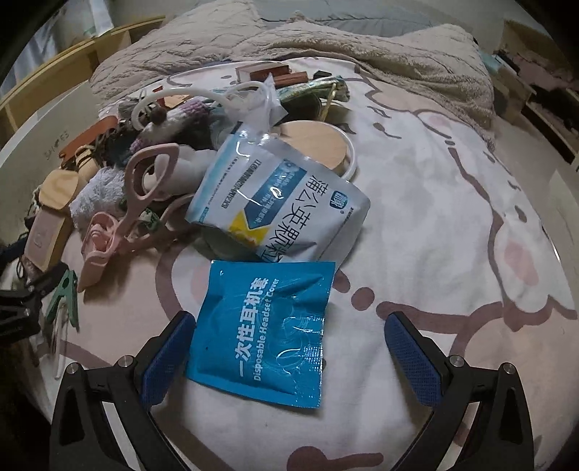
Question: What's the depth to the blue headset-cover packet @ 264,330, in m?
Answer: The depth is 0.086 m.

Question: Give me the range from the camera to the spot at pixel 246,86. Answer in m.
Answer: That's 0.156 m.

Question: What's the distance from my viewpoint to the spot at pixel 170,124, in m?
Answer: 0.112 m, roughly.

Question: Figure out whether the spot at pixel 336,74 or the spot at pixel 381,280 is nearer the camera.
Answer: The spot at pixel 381,280, by the look of it.

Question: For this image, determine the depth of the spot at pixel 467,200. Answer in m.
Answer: 0.145 m.

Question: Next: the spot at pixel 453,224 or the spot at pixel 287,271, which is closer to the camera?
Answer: The spot at pixel 287,271, by the look of it.

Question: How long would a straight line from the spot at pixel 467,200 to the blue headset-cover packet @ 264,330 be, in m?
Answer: It comes to 0.189 m.

